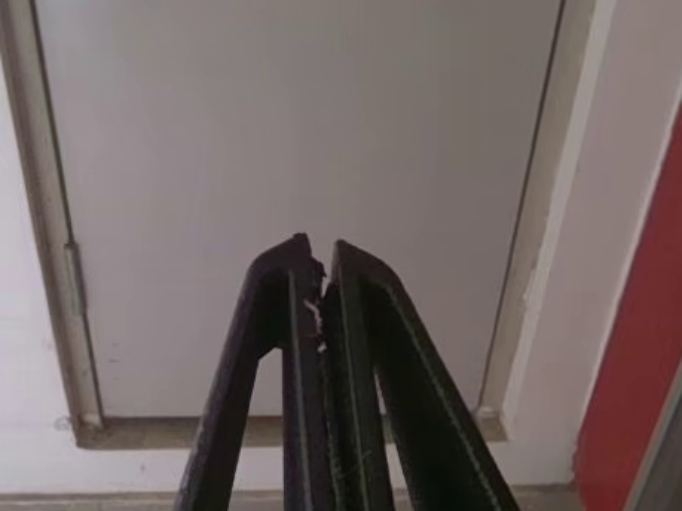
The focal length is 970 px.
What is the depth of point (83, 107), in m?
0.993
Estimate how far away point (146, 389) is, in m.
1.264
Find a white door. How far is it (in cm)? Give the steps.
Location: (291, 67)
Edges: (51, 92), (541, 92)
Size in the image = 541 - 51 = 490 px
Real size ≈ 49.8 cm
Depth = focal length * real size / size in the image = 970 * 49.8 / 490 = 98.6 cm
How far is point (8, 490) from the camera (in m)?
1.354
